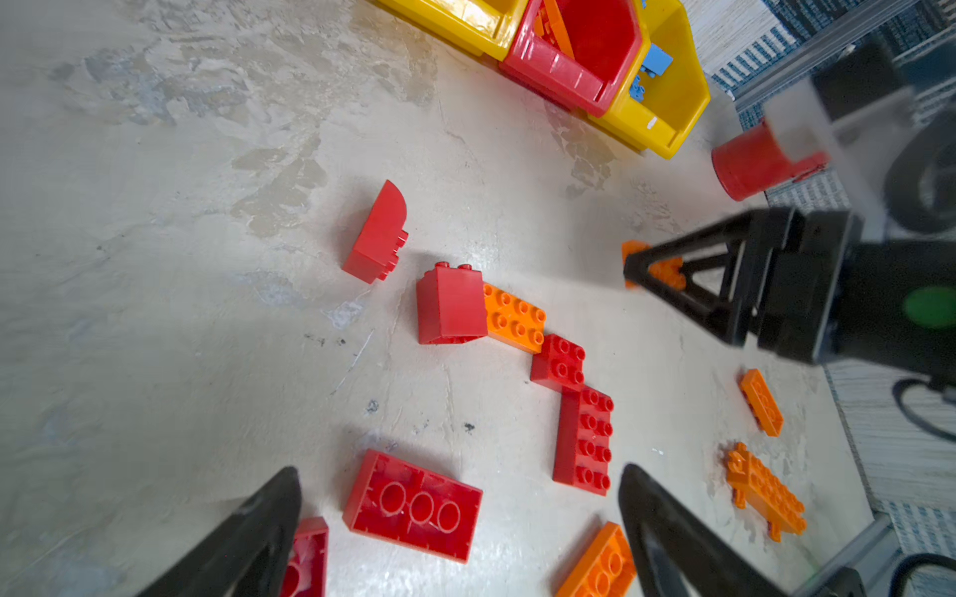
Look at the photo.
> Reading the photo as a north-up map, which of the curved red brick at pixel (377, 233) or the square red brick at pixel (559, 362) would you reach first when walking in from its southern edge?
the square red brick
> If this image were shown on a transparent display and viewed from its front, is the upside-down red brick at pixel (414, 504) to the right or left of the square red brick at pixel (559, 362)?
left
